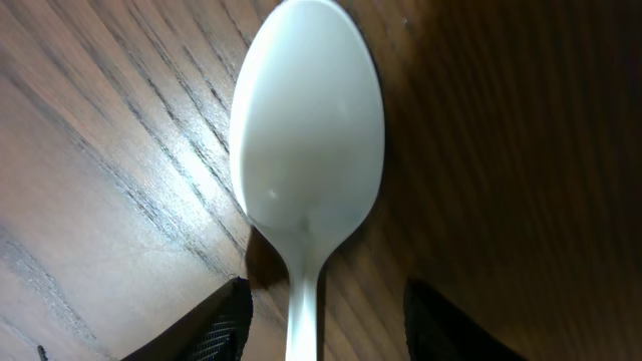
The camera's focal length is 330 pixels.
end effector aim correction toward the white spoon at (306, 123) - left by 0.1 in / up by 2.0 in
forward TCP travel left to the white spoon at (306, 123) - 0.2 in
jaws-to-white handle at (302, 319) translation - left by 0.2 in / down by 0.5 in / forward by 0.1 in
